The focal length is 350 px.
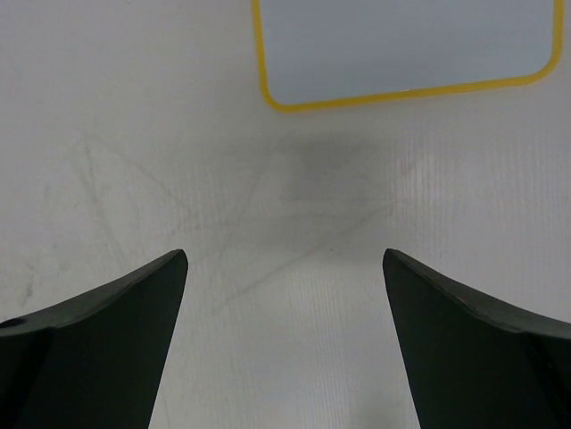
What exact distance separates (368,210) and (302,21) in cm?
15.6

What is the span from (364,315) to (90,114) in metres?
0.300

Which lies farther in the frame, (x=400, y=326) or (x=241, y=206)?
(x=241, y=206)

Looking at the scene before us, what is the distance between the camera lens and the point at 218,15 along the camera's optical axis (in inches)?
10.90

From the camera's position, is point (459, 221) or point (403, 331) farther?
point (459, 221)

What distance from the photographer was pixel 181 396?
34.4 cm

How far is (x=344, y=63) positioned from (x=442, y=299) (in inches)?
8.75

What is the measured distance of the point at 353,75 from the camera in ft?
0.876

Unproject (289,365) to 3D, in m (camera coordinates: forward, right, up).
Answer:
(0.318, 0.003, -0.134)

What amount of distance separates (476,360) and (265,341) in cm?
26.1

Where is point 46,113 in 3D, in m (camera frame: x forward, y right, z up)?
(0.317, -0.221, 0.098)

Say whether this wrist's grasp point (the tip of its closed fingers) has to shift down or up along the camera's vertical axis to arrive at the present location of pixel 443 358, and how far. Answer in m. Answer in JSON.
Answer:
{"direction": "down", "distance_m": 0.020}

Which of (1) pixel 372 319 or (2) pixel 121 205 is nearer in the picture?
(1) pixel 372 319

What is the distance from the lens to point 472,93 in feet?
0.837

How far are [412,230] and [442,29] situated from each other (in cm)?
15.0

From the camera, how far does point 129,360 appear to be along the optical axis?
9.7 cm

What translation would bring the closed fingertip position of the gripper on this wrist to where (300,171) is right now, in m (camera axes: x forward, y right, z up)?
(0.137, 0.013, 0.057)

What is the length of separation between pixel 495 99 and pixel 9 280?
0.476m

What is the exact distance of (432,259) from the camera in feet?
0.920

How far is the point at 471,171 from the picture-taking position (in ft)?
0.866

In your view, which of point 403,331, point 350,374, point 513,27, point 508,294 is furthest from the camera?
point 350,374

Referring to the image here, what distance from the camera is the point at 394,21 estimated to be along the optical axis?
0.839 feet

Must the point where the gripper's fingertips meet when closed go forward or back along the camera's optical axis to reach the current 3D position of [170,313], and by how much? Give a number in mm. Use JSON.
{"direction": "back", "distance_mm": 19}

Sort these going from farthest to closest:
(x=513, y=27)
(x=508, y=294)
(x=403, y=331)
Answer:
(x=508, y=294) > (x=513, y=27) > (x=403, y=331)

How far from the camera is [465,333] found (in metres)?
0.083

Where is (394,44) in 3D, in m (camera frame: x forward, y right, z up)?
(0.258, 0.081, 0.131)

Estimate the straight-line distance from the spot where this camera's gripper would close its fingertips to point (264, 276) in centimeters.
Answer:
16.2
